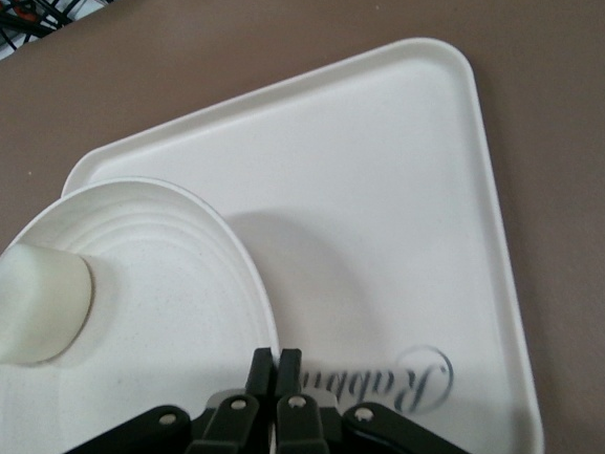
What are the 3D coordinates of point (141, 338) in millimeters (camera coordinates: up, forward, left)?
(-58, 211, 84)

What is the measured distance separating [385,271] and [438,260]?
25mm

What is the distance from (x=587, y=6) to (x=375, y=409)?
8.26 inches

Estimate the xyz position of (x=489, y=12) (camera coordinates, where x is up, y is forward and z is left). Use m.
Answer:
(0.115, 0.213, -0.100)

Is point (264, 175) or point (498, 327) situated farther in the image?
point (264, 175)

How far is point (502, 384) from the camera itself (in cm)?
15.9

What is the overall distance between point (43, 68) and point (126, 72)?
147 millimetres

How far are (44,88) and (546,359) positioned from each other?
48.1cm

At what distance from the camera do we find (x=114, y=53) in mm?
369

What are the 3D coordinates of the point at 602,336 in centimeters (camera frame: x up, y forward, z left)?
(-4.1, 15.2, -11.4)

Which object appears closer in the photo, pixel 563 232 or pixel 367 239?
pixel 563 232

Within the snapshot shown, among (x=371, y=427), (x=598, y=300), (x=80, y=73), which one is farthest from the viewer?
(x=80, y=73)

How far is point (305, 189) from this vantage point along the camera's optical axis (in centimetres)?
22.7

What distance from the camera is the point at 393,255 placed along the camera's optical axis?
0.19m

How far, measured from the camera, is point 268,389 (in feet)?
0.44

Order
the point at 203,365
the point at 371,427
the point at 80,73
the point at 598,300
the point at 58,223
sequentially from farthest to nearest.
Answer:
1. the point at 80,73
2. the point at 58,223
3. the point at 203,365
4. the point at 598,300
5. the point at 371,427

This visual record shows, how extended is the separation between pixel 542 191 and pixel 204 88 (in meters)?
0.23

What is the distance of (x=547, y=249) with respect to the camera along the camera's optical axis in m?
0.17

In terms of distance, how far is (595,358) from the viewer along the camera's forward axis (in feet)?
0.50

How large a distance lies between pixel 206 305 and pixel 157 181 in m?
0.06

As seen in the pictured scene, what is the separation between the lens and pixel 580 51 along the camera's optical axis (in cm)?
18.6

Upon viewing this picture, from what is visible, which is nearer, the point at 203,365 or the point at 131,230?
the point at 203,365

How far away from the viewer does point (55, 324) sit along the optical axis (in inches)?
8.22
